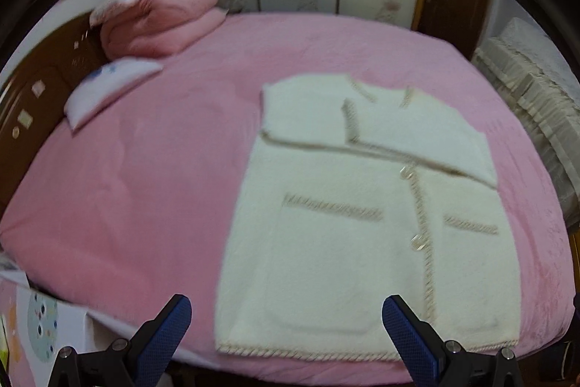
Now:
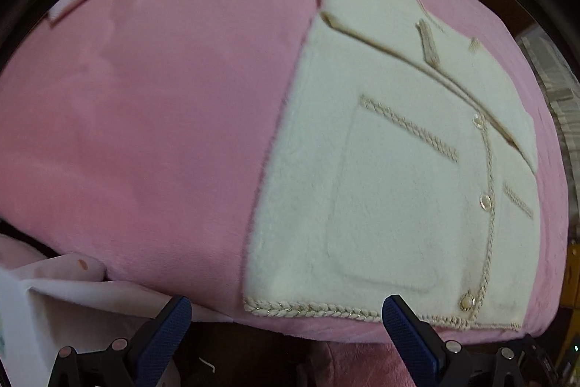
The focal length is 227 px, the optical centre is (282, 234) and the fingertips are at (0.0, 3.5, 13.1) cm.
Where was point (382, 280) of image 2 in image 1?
[315, 326]
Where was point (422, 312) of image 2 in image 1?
[364, 349]
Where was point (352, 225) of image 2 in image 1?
[282, 292]
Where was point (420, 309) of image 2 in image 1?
[361, 348]
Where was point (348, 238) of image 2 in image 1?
[280, 301]
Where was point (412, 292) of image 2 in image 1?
[349, 333]
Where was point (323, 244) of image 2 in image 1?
[264, 305]
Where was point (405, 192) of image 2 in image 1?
[324, 260]
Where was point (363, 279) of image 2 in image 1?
[298, 326]
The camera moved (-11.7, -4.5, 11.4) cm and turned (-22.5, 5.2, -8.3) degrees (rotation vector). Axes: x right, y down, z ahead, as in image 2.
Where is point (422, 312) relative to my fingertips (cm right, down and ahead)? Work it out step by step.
In image 1: (364, 349)
Lens distortion: too large to triangulate
Estimated depth ≈ 25.5 cm
Right of the camera ≈ 19.2 cm
Down from the camera ≈ 10.6 cm
From the fingertips = (right, down, depth) − fingertips = (19.2, 10.6, 25.5) − (0.0, 3.5, 13.1) = (19.2, 7.1, 12.4) cm
Is that point where the fingertips would close? no
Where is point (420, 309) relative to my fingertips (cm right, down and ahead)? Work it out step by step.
In image 1: (361, 348)
Lens distortion: too large to triangulate
Estimated depth ≈ 25.5 cm
Right of the camera ≈ 18.7 cm
Down from the camera ≈ 10.2 cm
From the fingertips = (right, down, depth) − fingertips = (18.7, 10.2, 25.5) − (0.0, 3.5, 13.1) = (18.7, 6.7, 12.4) cm
Is that point where the fingertips would close? no
